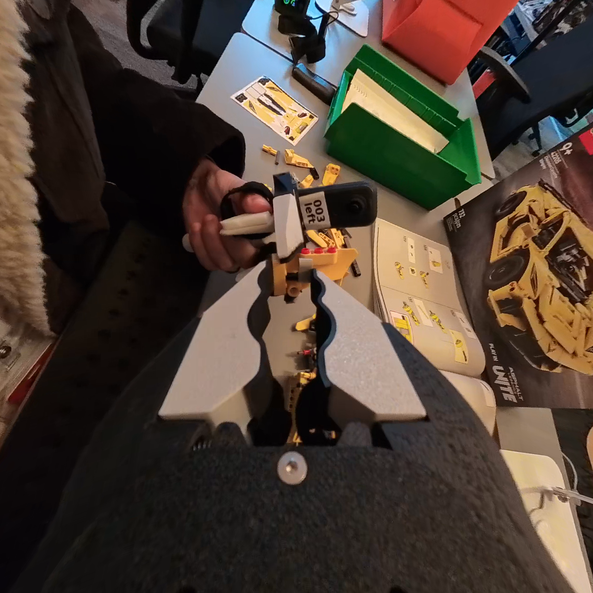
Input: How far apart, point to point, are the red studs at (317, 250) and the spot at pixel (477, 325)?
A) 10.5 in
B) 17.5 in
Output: B)
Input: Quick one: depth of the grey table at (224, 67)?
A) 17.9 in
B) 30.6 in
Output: A)
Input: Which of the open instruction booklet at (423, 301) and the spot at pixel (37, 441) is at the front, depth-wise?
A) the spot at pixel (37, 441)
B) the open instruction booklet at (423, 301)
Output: A)
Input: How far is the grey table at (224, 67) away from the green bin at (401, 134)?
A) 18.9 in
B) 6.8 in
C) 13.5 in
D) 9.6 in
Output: C)
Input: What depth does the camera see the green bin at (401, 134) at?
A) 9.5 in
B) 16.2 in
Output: B)
